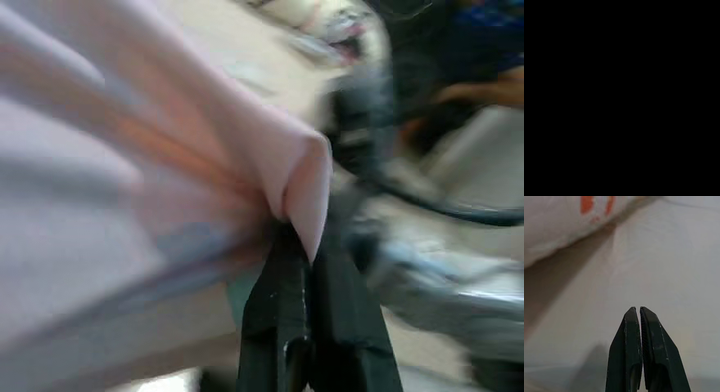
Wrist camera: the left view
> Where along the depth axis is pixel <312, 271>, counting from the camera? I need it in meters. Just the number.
0.073
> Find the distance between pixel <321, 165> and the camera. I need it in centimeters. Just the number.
7.3
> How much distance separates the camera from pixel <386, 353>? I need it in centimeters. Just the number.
6.1
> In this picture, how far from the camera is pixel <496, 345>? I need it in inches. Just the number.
8.7
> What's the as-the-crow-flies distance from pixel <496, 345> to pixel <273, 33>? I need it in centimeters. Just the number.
87.3
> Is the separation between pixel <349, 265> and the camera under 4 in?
yes
